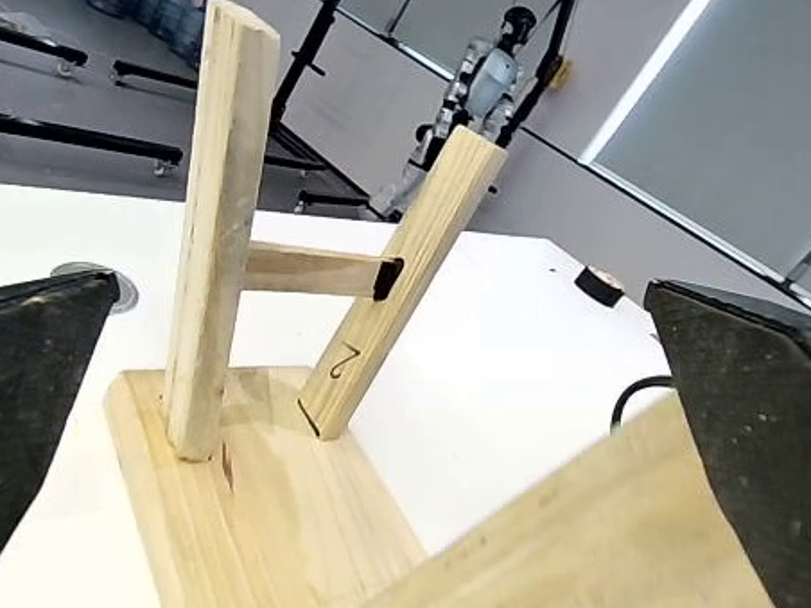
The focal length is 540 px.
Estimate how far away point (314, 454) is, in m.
0.34
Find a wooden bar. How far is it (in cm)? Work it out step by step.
Pixel: (463, 171)
Opposite edges: (314, 426), (483, 139)
Size in the image = √((483 - 314)² + (426 - 139)²) = 333 px
Physical size ≈ 21.1 cm
Distance = focal length × physical size / size in the image = 540 × 21.1 / 333 = 34.2 cm
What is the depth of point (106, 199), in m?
0.50
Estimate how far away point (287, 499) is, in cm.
29.8
